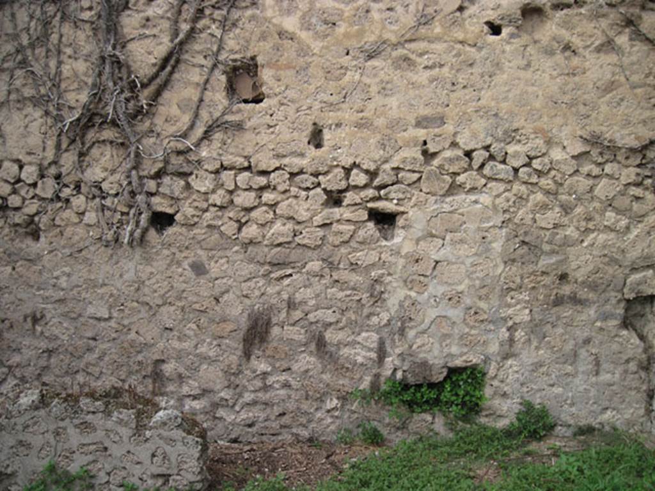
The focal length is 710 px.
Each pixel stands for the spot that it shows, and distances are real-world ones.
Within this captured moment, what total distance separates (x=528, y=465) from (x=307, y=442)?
1.42 metres

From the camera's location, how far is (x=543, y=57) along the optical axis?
4.48m

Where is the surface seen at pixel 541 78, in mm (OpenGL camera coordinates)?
(1344, 1047, -4484)

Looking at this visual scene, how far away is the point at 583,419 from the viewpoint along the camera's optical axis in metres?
4.61

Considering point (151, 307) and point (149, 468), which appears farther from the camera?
point (151, 307)

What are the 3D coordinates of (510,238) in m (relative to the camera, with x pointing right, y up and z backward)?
(1.17, 0.05, -4.55)

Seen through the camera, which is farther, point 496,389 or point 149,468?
point 496,389

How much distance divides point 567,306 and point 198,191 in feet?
8.24

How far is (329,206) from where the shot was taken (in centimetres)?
471

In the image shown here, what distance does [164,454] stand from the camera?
3936 millimetres

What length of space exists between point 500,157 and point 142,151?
234 centimetres

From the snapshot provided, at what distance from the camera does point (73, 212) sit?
4.86 meters

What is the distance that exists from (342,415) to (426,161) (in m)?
1.76

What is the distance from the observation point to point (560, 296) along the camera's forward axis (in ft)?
15.0

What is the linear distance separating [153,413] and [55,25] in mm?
2667

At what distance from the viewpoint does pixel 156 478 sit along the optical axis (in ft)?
13.0

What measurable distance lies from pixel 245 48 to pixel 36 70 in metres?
1.43

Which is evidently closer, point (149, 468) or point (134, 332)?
point (149, 468)

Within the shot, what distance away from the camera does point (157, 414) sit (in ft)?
13.1

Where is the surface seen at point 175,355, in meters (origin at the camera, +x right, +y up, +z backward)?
(-1.02, -0.74, -4.81)

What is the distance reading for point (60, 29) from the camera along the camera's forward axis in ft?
15.6
